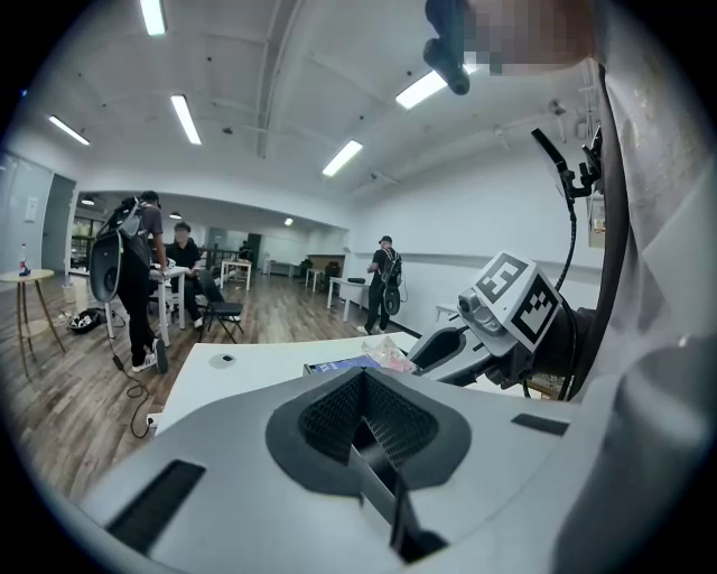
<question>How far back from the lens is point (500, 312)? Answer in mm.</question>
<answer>126 millimeters.</answer>
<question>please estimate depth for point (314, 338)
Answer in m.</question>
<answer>2.203 meters.</answer>
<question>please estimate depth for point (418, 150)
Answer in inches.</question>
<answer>93.0 inches.</answer>
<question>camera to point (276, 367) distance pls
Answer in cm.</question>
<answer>36.3 centimeters.</answer>
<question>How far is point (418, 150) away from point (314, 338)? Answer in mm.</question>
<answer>3419 millimeters.</answer>
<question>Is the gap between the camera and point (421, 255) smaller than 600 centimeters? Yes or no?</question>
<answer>Yes.</answer>
